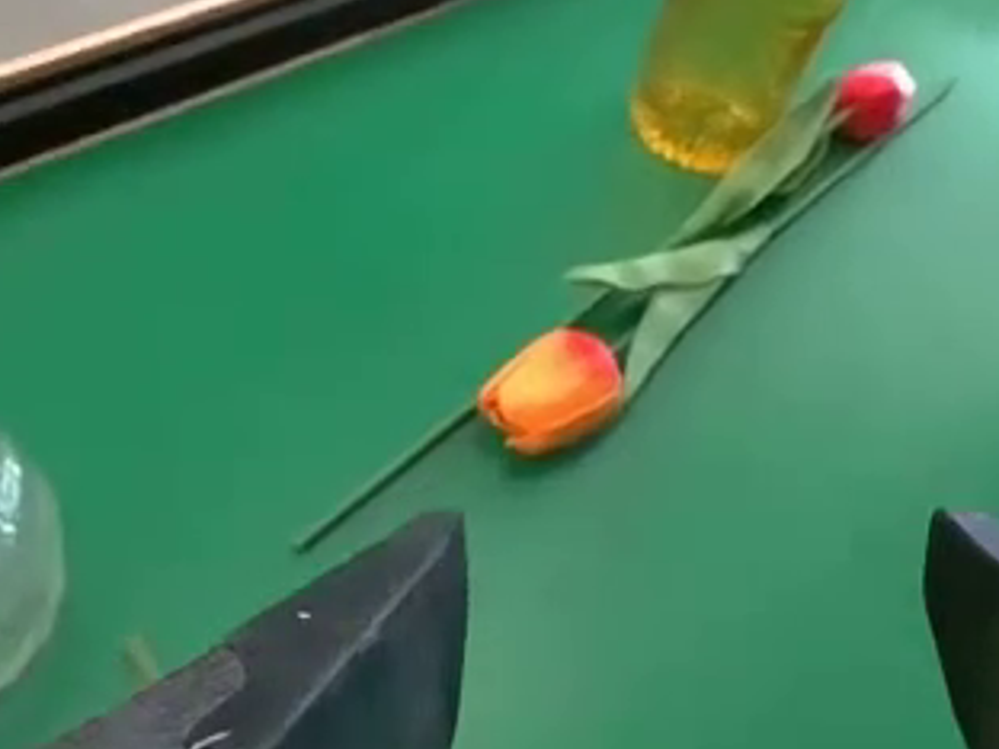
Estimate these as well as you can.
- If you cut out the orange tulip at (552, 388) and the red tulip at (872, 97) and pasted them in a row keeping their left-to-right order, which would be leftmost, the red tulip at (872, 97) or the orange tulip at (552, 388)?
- the orange tulip
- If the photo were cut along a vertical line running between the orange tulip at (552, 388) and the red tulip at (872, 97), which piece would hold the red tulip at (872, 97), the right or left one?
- right
